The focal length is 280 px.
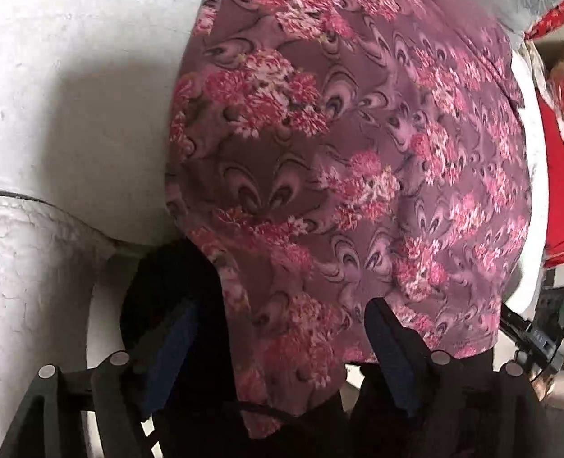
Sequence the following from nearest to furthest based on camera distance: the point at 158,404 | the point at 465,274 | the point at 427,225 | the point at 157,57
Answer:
the point at 158,404
the point at 157,57
the point at 427,225
the point at 465,274

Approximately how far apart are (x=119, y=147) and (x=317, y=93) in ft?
0.361

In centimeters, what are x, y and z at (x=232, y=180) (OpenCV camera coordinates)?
(-2.5, -2.5, 13.8)

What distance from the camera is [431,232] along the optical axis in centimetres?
19.5

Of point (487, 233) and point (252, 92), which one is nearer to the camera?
point (252, 92)

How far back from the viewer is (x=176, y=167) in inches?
5.26

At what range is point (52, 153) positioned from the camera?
0.105m

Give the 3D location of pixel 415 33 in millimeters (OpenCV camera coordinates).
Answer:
(115, -169, 174)

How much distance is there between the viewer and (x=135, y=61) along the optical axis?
0.106 m

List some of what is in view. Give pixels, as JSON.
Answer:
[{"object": "red patterned cloth", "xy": [556, 11]}]

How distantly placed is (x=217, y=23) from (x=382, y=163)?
0.421 ft

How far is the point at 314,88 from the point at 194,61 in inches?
2.60

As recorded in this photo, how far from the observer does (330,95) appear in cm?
14.2

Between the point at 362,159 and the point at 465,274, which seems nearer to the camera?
the point at 362,159

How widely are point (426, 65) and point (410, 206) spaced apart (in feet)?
0.409

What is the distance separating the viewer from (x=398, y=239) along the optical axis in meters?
0.183

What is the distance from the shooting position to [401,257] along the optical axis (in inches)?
7.35

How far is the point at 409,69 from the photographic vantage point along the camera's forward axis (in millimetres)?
168
